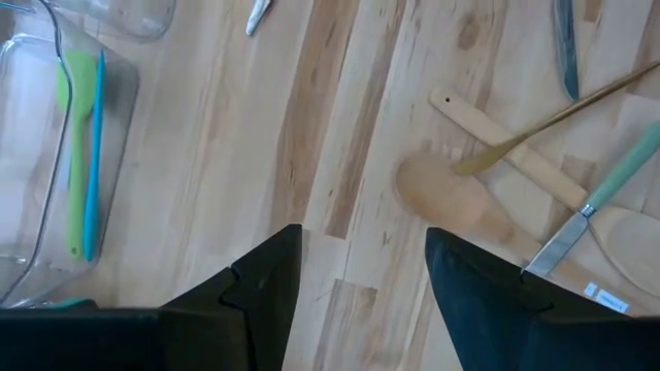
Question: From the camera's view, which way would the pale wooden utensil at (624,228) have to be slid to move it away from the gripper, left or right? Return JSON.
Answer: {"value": "right"}

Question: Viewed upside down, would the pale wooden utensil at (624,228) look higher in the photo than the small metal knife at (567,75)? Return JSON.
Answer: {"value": "yes"}

